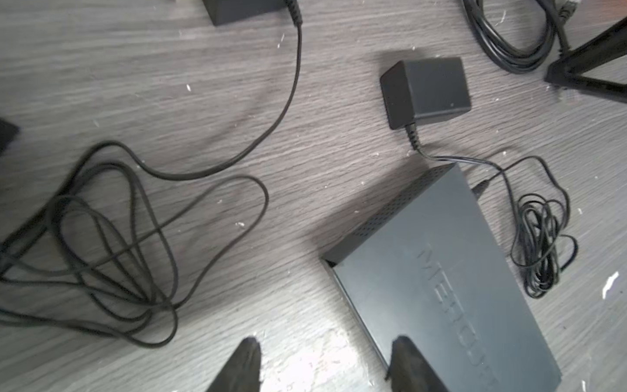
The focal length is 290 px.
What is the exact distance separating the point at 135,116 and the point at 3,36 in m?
0.057

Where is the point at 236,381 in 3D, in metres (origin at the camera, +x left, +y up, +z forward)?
(0.019, -0.043, 0.074)

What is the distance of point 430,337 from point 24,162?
209mm

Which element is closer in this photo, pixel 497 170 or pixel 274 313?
pixel 274 313

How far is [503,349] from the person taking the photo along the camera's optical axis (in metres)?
0.181

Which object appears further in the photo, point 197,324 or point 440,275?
point 440,275

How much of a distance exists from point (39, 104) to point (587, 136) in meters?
0.408

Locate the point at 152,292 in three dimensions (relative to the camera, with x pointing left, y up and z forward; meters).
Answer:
(0.074, -0.041, 0.138)

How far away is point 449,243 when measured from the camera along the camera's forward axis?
0.172 meters

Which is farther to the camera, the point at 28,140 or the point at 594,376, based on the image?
the point at 594,376

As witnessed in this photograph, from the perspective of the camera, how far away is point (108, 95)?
0.458 feet

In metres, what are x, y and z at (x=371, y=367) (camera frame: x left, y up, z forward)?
(-0.035, -0.096, 0.176)

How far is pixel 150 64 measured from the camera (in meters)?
0.147

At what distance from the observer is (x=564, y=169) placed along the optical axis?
0.255m

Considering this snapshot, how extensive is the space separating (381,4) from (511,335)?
0.729 feet

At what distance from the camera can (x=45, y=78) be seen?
132 mm

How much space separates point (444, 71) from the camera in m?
0.180

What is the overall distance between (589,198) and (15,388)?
408 mm

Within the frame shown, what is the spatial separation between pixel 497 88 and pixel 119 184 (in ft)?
0.884

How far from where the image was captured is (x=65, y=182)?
0.129 metres

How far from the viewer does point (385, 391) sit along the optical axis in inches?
7.02

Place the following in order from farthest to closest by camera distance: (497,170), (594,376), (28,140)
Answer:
(594,376) > (497,170) > (28,140)

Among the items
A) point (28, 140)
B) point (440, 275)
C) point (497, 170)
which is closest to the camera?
point (28, 140)
